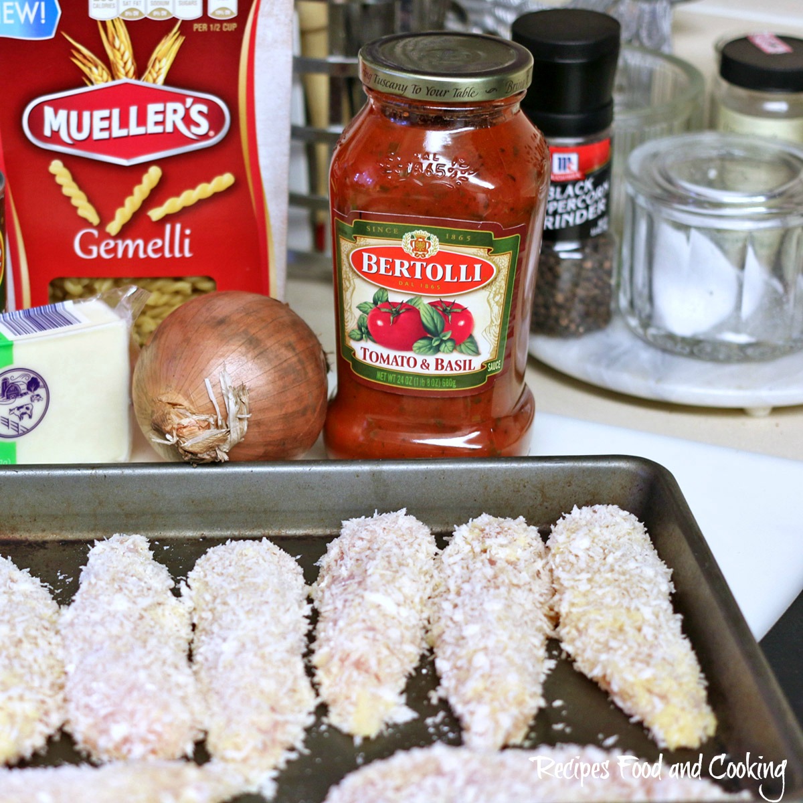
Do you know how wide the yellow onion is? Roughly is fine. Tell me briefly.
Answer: The yellow onion is approximately 8 cm in width.
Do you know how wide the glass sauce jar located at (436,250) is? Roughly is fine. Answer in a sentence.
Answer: The glass sauce jar located at (436,250) is approximately 8 cm in width.
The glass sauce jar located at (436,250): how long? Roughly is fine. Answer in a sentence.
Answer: Lengthwise, the glass sauce jar located at (436,250) comes in at around 17 cm.
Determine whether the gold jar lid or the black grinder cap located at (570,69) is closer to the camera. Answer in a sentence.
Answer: Out of the gold jar lid and the black grinder cap located at (570,69), closest to the camera is the gold jar lid.
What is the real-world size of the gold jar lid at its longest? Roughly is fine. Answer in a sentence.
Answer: Lengthwise, the gold jar lid comes in at around 7 cm.
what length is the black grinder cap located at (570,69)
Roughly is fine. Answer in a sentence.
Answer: Along its longest axis, the black grinder cap located at (570,69) measures 6 cm.
